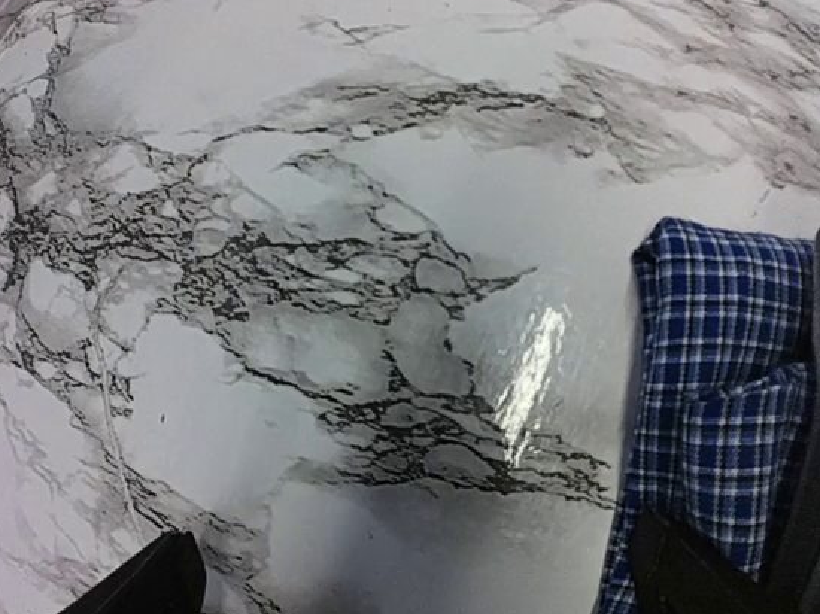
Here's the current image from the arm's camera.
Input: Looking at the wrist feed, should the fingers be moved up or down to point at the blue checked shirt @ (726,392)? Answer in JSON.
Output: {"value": "up"}
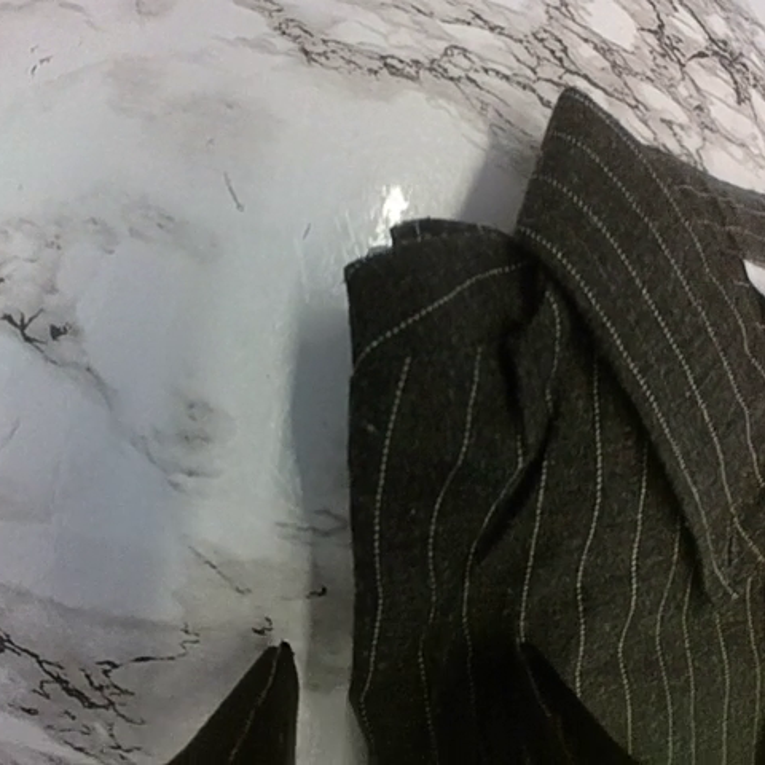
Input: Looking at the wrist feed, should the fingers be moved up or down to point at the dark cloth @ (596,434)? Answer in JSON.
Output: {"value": "up"}
